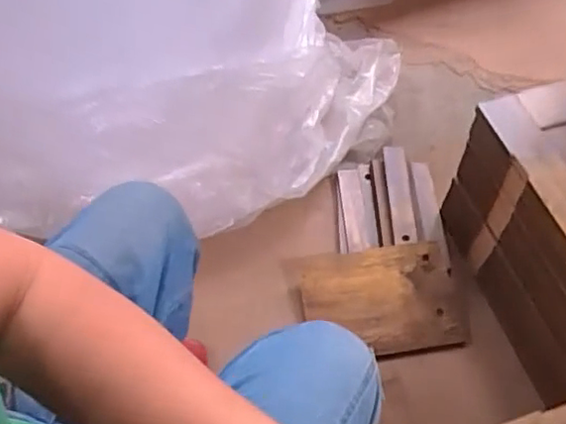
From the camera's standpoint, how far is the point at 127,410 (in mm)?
314

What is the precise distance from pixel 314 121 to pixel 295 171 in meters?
0.13

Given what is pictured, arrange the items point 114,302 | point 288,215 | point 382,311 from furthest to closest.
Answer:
point 288,215 > point 382,311 > point 114,302

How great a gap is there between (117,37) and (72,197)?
0.918 ft

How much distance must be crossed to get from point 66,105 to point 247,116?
0.27m

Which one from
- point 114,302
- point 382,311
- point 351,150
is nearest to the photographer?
point 114,302

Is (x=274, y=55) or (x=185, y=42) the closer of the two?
(x=185, y=42)

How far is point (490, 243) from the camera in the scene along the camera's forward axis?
0.97m

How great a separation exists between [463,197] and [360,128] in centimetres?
30.9

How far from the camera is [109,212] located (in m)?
0.61

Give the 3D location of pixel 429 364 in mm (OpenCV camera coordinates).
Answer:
(234, 243, 961)

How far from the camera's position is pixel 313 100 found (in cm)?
119.3

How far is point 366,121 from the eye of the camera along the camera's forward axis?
1.28 meters

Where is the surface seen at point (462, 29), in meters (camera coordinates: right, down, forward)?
(0.489, -0.498, 1.639)

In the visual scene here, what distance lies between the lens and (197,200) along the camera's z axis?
105.5cm

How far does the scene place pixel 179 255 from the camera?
625 millimetres

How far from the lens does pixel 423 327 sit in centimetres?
98.1

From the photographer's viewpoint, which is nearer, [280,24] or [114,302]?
[114,302]

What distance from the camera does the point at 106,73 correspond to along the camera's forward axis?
87.6 cm

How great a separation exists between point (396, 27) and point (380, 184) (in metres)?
0.69

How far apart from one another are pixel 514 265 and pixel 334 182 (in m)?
0.38

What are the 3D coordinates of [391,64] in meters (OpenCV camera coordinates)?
(0.254, -0.346, 1.412)
